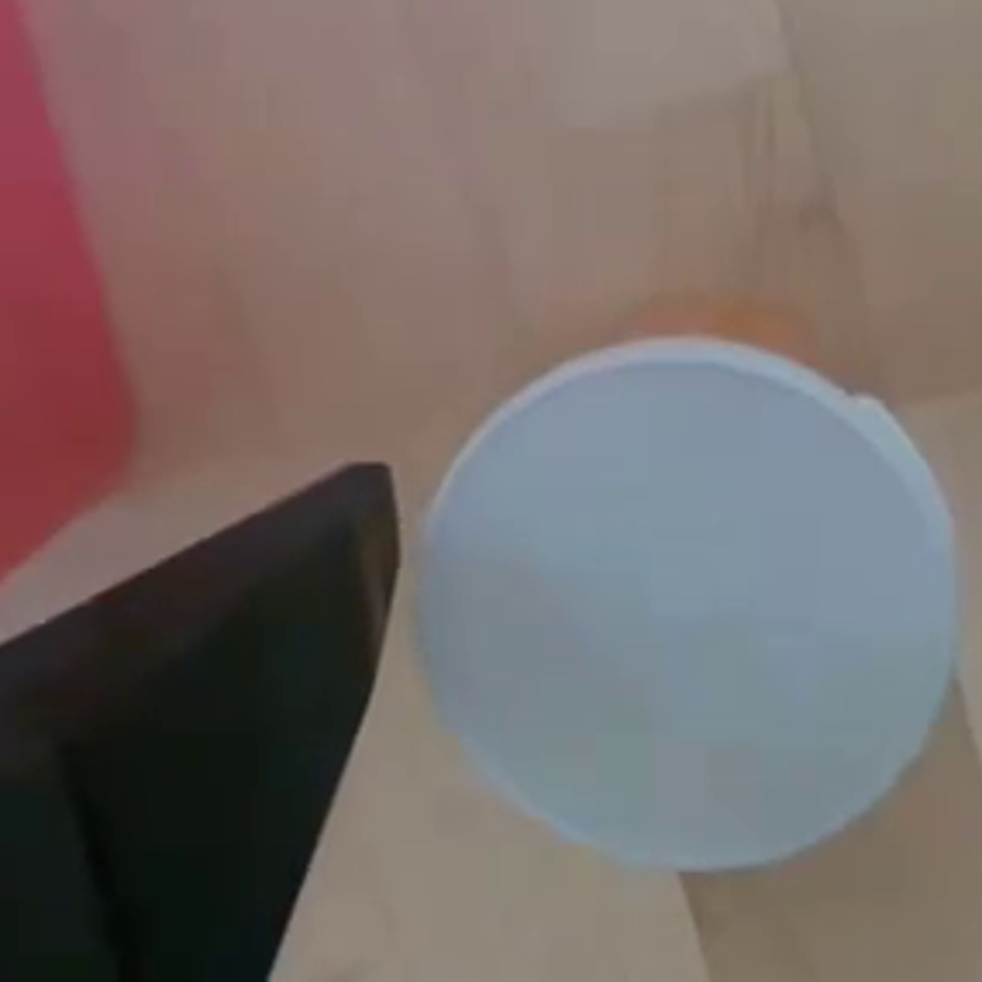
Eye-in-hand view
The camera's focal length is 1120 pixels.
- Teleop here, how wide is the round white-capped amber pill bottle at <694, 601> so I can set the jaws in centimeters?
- 4.4 cm
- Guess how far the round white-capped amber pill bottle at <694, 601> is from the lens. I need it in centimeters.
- 9.2 cm
